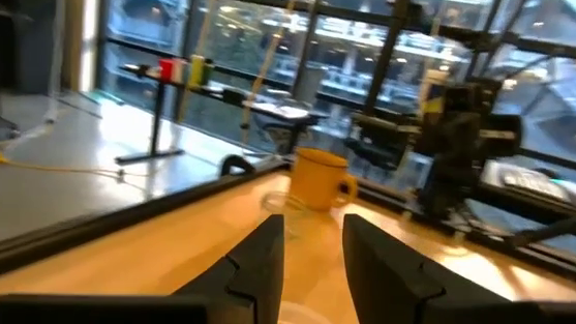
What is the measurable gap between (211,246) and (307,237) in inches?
6.41

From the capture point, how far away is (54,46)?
3910mm

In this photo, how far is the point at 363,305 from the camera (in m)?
0.086

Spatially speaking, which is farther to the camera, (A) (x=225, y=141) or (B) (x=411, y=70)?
(A) (x=225, y=141)

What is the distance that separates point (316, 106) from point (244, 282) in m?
3.717

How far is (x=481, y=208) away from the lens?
0.944 metres

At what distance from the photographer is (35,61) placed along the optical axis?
12.455 ft

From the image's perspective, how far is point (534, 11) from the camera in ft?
9.834

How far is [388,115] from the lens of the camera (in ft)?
3.813

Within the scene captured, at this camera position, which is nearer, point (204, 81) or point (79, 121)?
point (204, 81)

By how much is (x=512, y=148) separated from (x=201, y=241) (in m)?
0.481

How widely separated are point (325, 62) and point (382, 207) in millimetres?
3100

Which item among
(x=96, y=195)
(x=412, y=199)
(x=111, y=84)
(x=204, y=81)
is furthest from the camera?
(x=111, y=84)

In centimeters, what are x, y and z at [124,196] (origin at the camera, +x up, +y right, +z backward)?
(-24.5, -117.4, -234.8)

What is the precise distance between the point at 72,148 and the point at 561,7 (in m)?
4.372

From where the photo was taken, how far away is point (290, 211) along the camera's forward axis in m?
0.541

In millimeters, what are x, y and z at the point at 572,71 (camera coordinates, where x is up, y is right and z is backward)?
(761, 2408, -2917)

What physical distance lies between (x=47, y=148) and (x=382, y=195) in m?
2.997

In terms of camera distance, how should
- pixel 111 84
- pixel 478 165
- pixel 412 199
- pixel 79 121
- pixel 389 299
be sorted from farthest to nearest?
pixel 111 84 → pixel 79 121 → pixel 412 199 → pixel 478 165 → pixel 389 299

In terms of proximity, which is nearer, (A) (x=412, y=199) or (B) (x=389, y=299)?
(B) (x=389, y=299)

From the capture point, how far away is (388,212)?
736 mm

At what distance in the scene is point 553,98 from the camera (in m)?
2.987

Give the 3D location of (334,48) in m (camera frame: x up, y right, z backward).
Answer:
(1.196, 0.486, -3.566)
